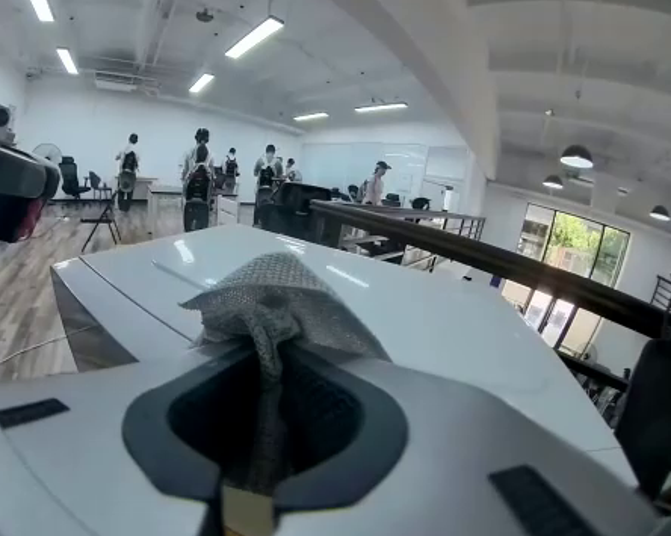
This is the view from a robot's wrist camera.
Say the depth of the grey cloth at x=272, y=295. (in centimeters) Around 9.9 cm
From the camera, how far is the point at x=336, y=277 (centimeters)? Around 27.4 cm
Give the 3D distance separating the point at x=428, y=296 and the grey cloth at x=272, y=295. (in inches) Around 8.9 in
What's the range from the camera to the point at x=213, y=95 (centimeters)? Around 413.0 cm
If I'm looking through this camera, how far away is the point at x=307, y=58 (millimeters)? Around 3400 mm
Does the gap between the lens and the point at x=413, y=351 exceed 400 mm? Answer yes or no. No
